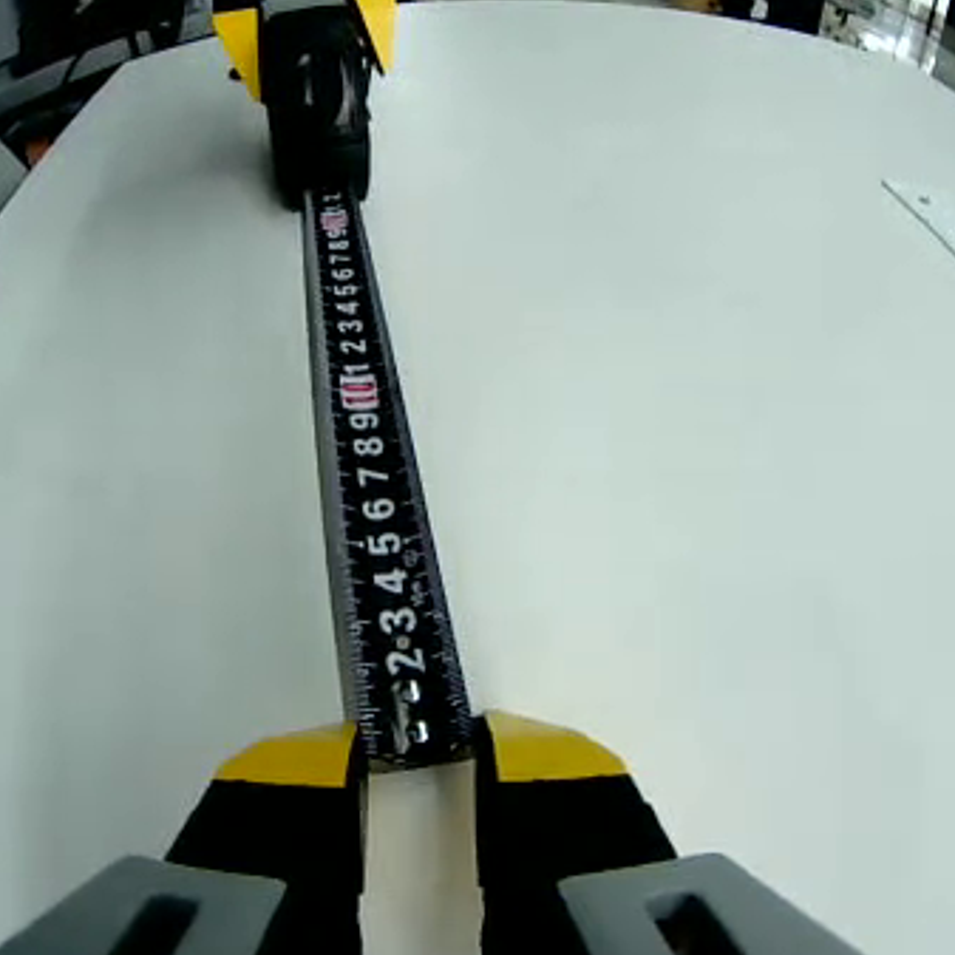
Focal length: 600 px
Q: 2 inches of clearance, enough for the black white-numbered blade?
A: yes
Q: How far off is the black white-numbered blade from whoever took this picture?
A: 4.5 inches
